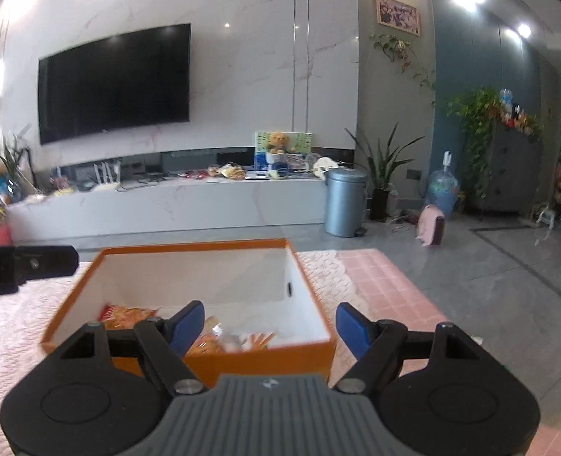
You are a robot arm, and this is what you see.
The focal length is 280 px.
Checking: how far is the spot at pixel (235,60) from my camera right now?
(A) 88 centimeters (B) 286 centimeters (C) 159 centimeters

C

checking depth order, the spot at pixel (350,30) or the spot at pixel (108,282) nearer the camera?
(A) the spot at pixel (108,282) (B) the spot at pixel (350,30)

A

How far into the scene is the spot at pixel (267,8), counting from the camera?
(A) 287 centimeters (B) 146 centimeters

B

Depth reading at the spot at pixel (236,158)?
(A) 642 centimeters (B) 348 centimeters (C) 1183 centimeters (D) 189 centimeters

D

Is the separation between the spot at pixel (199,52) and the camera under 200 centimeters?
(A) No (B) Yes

B

